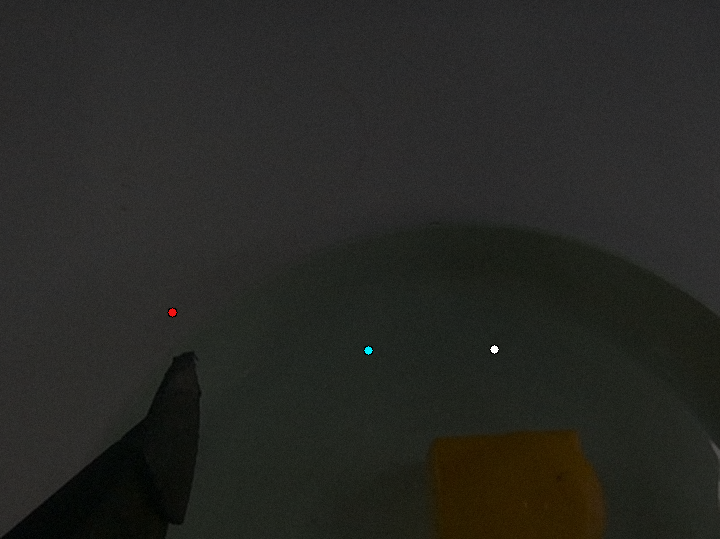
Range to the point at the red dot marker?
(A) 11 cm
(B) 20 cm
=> (B) 20 cm
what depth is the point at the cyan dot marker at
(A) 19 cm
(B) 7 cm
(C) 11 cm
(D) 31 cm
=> (A) 19 cm
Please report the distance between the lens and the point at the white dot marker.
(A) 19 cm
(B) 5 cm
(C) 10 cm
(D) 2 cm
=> (A) 19 cm
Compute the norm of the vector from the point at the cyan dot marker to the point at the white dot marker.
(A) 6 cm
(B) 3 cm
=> (B) 3 cm
